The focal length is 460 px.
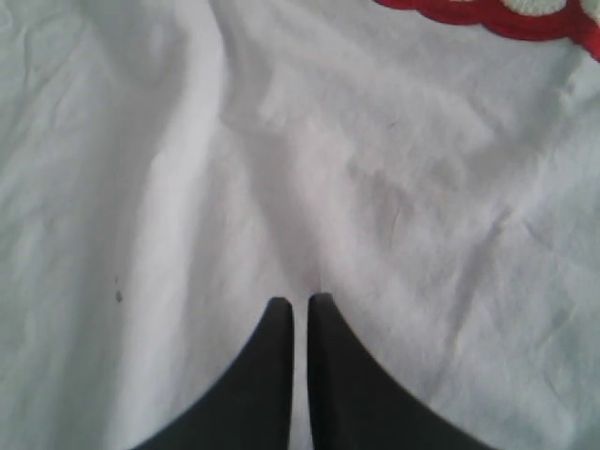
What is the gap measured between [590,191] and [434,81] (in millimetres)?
84

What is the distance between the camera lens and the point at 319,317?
102mm

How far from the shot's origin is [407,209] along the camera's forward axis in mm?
203

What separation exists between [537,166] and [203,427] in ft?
0.603

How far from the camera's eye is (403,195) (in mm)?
206

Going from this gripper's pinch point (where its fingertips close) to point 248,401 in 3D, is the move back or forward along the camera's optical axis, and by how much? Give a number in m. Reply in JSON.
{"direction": "back", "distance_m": 0.048}

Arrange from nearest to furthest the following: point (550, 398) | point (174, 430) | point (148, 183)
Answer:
point (174, 430), point (550, 398), point (148, 183)

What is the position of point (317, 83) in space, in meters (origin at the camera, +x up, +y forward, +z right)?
(0.061, 0.230, 0.009)

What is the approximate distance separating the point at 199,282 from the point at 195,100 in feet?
0.296

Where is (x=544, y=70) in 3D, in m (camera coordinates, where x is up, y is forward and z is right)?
(0.063, 0.217, 0.114)

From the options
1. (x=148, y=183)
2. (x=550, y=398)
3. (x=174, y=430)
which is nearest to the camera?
(x=174, y=430)

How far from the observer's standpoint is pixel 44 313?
0.213m

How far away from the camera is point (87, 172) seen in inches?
9.14

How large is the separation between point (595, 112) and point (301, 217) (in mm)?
137

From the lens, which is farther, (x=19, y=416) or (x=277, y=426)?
(x=19, y=416)

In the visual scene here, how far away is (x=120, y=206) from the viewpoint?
0.221m

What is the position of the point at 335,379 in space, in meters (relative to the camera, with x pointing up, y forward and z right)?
(-0.029, 0.079, 0.006)

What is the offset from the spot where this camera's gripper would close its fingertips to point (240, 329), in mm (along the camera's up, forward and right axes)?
(-20, 79, -27)

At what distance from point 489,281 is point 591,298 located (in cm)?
3.8

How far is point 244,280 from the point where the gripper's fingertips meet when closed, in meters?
0.089

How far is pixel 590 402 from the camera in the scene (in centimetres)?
17.1

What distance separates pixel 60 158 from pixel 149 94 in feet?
0.183

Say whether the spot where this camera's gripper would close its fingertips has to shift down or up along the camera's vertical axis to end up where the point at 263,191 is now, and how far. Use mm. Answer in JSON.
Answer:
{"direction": "up", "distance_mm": 40}

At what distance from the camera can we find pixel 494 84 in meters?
0.220

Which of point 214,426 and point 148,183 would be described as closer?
point 214,426

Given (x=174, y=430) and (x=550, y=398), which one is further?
(x=550, y=398)

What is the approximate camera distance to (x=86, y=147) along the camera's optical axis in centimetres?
23.7
